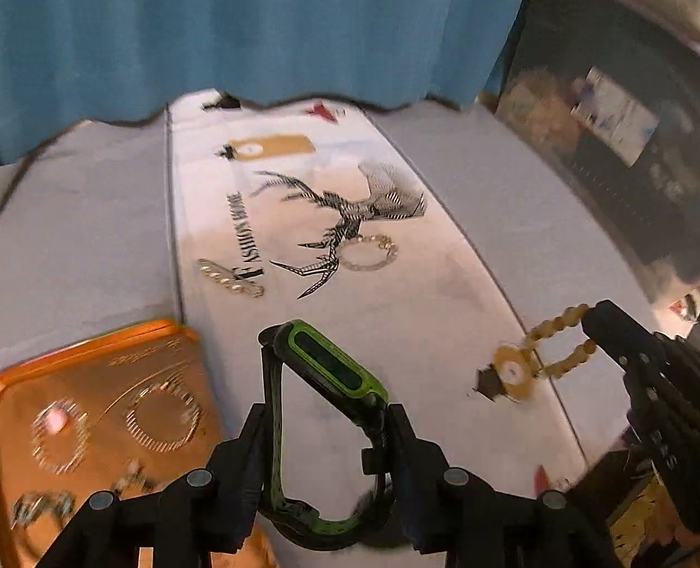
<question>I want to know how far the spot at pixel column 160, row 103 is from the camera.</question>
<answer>It's 42.4 cm away.</answer>
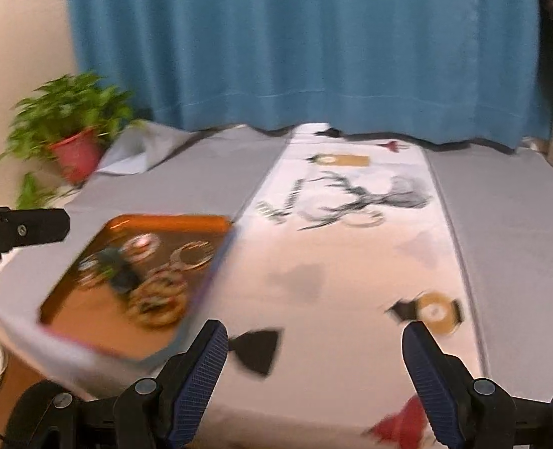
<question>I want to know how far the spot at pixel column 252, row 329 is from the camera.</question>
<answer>It's 30.2 cm away.</answer>
